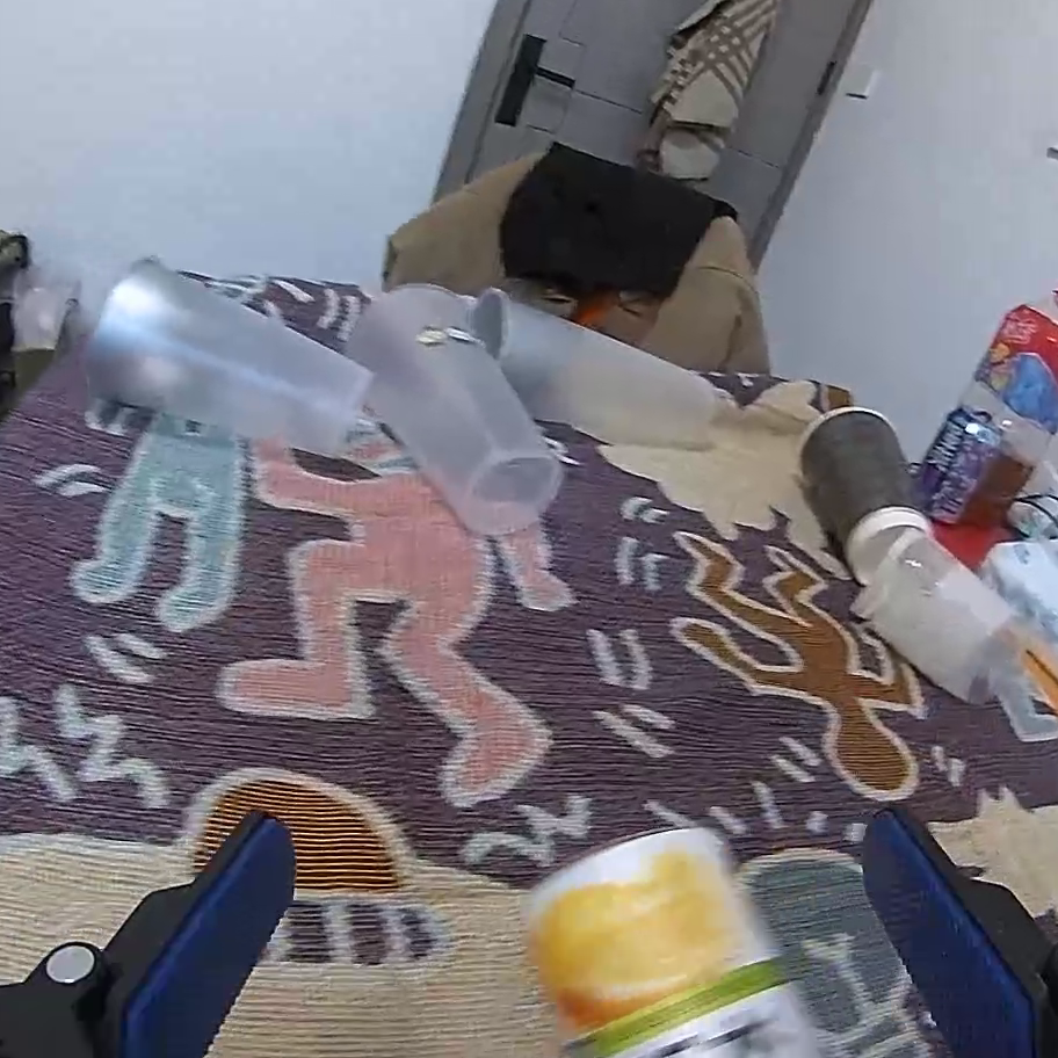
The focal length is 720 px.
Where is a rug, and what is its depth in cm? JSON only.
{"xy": [146, 631], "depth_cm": 24.2}
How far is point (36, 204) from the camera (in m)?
1.139
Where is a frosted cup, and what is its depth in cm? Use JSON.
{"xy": [443, 396], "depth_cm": 35.3}
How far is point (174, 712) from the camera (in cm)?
22.3
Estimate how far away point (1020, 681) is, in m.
0.428
